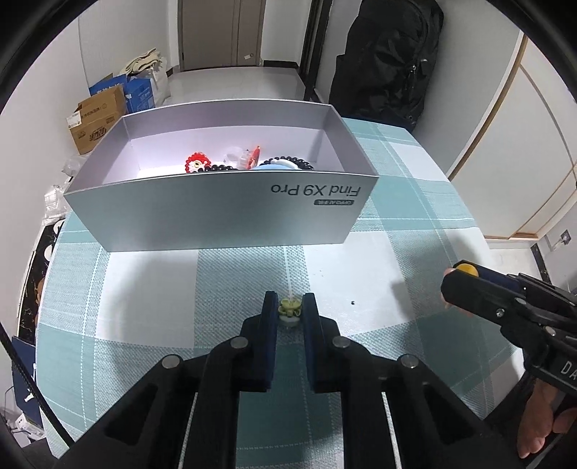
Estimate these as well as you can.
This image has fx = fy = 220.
Input: depth from camera for the spot at pixel [298, 77]
Answer in centimetres.
Output: around 157.5 cm
Input: How far is the spot at pixel [455, 261] beyond the spot at pixel [223, 229] as seen from the camera? Answer in centimetres.
Output: around 3.4 cm
Input: What's the camera depth reading for the spot at pixel [187, 72]? Answer in centimetres.
Output: around 154.7 cm
Input: How far does the spot at pixel [309, 341] lie from the point of view of this shot? Answer in centimetres.
Output: around 8.1 cm
Input: In this picture, how far from the camera is the spot at pixel [356, 197]? Answer in centimetres.
Output: around 11.4 cm
